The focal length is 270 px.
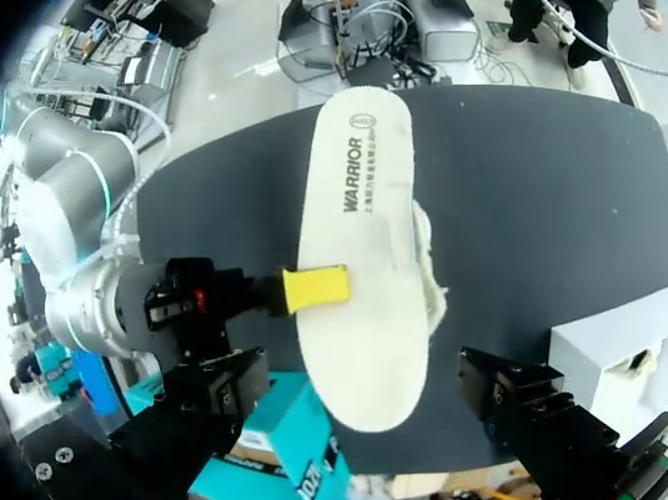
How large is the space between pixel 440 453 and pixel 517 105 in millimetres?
599

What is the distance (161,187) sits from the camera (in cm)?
46.5

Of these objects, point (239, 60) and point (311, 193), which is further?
point (239, 60)

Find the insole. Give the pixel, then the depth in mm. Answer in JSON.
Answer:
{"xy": [361, 267], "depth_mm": 160}

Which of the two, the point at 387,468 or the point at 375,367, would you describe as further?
the point at 387,468

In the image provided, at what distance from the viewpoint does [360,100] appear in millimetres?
163

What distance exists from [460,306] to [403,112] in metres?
0.269

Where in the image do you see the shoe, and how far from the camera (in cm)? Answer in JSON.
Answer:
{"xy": [426, 262], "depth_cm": 27.1}

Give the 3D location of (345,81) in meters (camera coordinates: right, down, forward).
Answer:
(0.030, -0.720, 0.963)

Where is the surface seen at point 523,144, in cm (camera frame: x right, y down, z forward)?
(26.1, -15.5, 27.9)

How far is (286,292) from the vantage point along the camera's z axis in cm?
14.6

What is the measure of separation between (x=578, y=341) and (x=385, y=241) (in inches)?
12.61

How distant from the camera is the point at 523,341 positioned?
0.298 m

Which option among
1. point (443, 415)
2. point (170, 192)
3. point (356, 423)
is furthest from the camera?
point (170, 192)

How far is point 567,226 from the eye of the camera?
0.267 metres

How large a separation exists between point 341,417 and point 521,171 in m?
0.362

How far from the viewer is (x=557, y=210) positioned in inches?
10.68

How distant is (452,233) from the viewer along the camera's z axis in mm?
320

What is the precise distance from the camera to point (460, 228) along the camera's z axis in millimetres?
317
